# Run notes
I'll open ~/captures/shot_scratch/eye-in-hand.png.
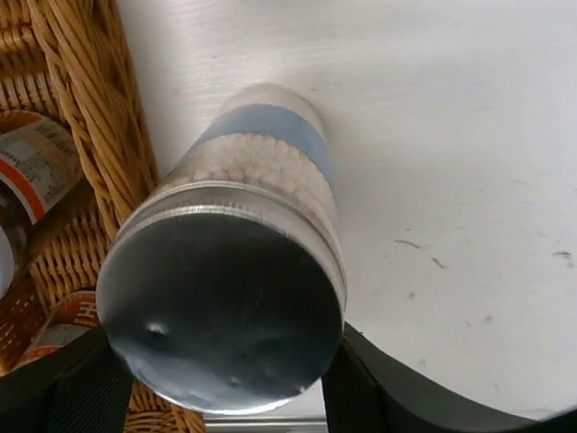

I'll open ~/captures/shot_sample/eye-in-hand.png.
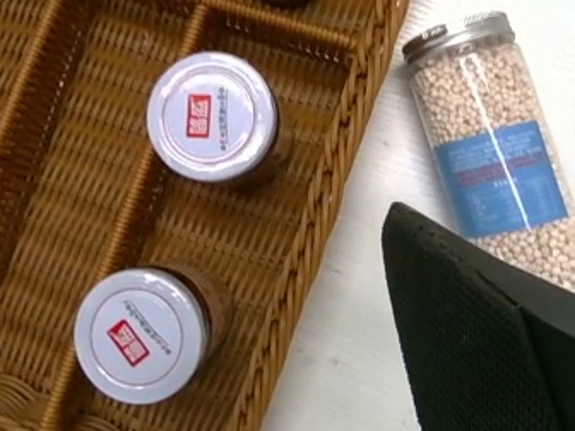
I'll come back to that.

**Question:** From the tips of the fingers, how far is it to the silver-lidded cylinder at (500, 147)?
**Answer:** Approx. 23.5 centimetres

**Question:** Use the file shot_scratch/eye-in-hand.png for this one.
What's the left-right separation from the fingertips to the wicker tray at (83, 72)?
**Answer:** 5.4 centimetres to the left

